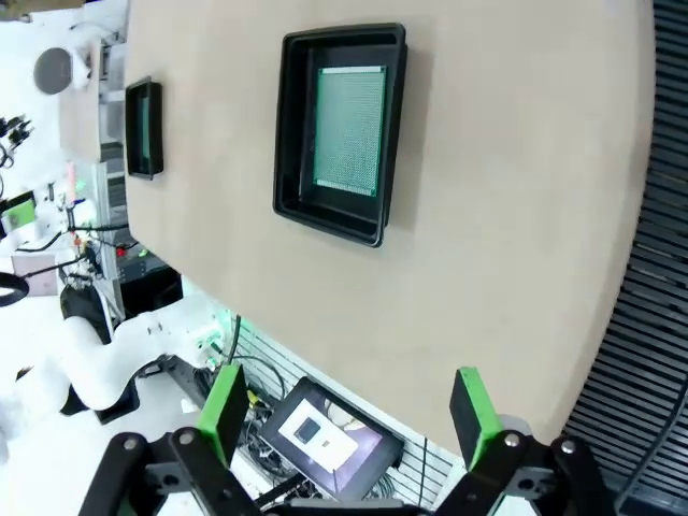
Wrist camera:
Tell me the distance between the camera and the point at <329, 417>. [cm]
66.3
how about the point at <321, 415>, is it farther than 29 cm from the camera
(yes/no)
yes
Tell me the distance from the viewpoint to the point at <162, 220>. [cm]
68.5
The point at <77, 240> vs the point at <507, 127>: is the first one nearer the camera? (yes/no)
no
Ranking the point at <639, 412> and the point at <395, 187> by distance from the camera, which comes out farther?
point at <395, 187>
